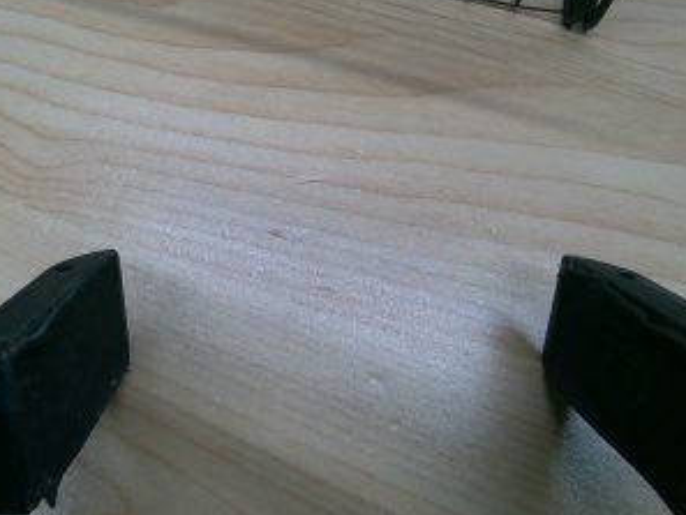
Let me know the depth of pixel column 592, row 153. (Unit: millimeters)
Approx. 130 mm.
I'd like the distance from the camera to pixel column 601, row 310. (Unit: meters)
Approx. 0.079 m.
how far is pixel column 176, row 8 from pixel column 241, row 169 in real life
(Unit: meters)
Approx. 0.062 m.
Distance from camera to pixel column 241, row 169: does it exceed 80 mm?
Yes.
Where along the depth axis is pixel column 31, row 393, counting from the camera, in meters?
Approx. 0.057 m.
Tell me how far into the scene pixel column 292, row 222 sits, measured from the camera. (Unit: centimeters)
Approx. 11.3 cm.
